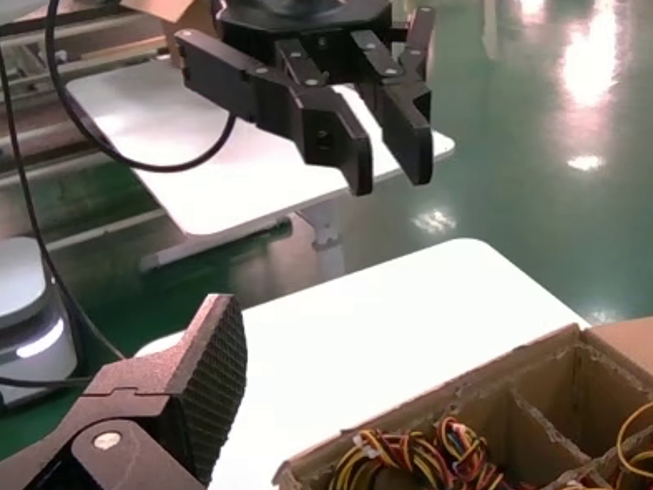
(1) please estimate depth for the point at <98, 281>
Give it in centimeters. Reply in plain English.
Solution: It's roughly 231.7 cm from the lens.
(2) Which is the closer of the two, the point at <618, 422> or the point at <439, 460>? Reply in plain English.
Solution: That's the point at <439, 460>.
(3) Check whether the distance from the camera to the point at <273, 44> is below 53 cm. Yes or no?
Solution: yes
(4) Estimate the true distance between the point at <439, 460> and the point at <273, 44>. Give it in centimeters. Reply in plain English.
Solution: The distance is about 27.1 cm.
(5) For this image, determine the depth of the point at <442, 417>. Give it in centimeters. Reply in plain English.
Solution: I'd say 50.3 cm.
(6) What's the depth of the point at <547, 359> in this frame (centimeters)? Reply in plain English.
Solution: About 53.9 cm from the camera.
